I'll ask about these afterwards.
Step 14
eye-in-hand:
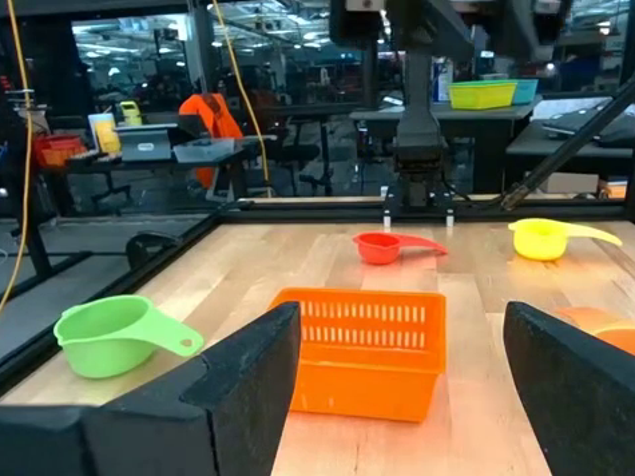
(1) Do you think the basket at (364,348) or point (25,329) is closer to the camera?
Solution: basket at (364,348)
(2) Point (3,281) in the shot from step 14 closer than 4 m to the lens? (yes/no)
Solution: yes
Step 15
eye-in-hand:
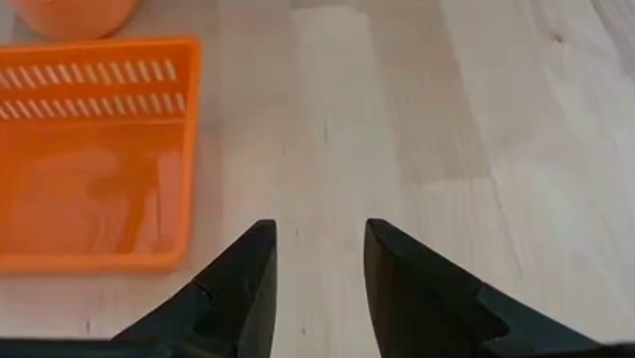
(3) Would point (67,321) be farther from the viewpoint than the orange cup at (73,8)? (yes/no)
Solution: no
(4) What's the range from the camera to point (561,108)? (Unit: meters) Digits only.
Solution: 0.29
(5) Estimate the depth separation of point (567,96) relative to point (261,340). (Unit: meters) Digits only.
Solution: 0.21
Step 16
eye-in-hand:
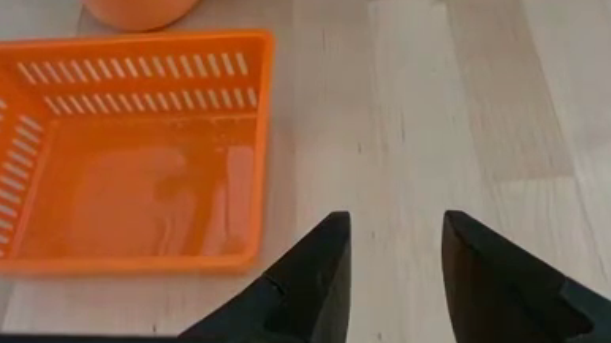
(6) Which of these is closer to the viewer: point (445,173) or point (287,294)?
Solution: point (287,294)
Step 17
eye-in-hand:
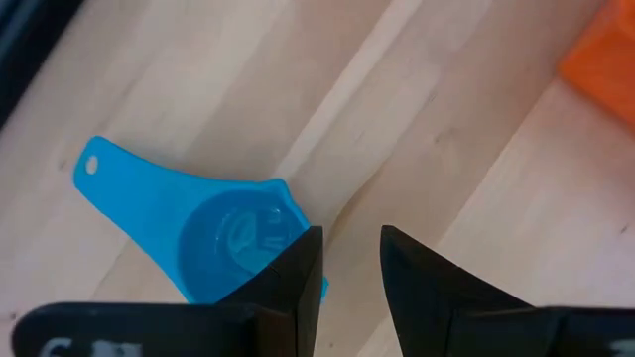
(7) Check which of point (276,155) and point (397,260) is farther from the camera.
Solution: point (276,155)
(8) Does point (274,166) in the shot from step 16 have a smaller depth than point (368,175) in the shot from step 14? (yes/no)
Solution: yes
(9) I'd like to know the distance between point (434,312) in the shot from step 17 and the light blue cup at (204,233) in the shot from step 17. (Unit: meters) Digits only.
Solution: 0.13
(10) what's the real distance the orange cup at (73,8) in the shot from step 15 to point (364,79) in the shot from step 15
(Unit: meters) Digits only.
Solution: 0.18
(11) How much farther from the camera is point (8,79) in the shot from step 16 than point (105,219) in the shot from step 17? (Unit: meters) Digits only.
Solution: 0.09
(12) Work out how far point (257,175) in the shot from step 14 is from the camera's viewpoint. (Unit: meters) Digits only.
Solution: 3.18
